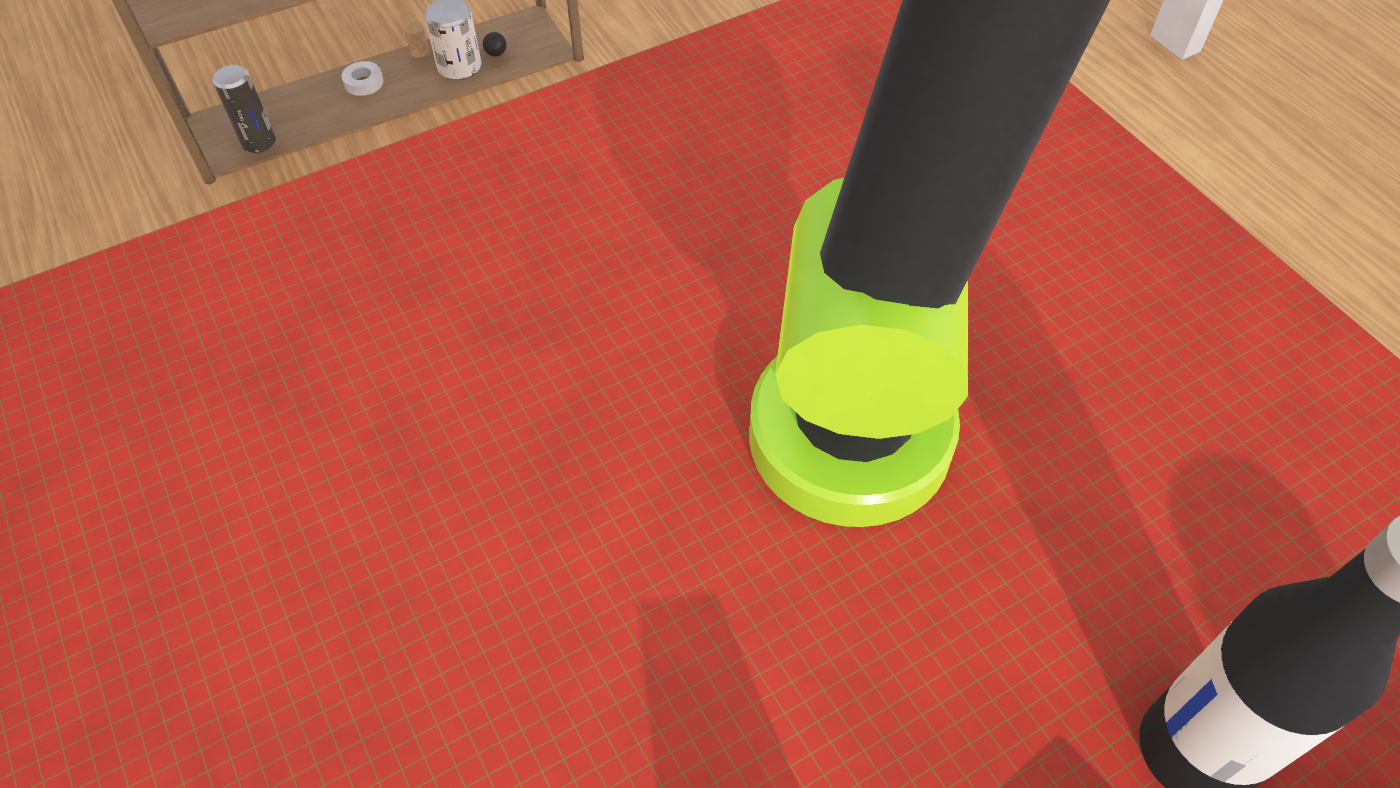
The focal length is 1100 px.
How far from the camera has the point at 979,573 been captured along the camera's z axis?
0.644 metres

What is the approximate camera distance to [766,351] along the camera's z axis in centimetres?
73.9

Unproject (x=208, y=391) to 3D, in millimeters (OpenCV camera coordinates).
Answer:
(-324, -2, 723)

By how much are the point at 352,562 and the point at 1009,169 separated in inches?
16.99

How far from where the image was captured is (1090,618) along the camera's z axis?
628mm

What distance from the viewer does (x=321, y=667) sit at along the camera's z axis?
61.3 cm

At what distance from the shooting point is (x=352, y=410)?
713 mm

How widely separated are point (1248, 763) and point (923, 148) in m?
0.324

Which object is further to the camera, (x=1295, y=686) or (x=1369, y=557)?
(x=1295, y=686)

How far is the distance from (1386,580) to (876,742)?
27.1 centimetres

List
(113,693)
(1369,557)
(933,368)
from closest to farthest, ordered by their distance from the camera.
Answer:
1. (1369,557)
2. (933,368)
3. (113,693)

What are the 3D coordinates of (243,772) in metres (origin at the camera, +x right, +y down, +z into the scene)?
(-0.241, 0.200, 0.580)

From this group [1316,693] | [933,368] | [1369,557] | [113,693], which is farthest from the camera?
[113,693]

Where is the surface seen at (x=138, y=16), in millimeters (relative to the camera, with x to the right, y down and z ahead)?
(-786, -528, 1536)

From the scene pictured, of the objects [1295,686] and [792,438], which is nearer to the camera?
[1295,686]

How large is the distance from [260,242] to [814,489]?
0.450 m

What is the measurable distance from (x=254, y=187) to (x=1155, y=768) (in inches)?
60.51

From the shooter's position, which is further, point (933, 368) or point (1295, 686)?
point (933, 368)

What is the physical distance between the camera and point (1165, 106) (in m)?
1.786

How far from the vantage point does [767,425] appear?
2.175 feet

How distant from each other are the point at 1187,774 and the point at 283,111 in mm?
1668

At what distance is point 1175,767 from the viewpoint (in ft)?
1.820

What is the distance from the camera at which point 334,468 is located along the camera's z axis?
0.688 metres
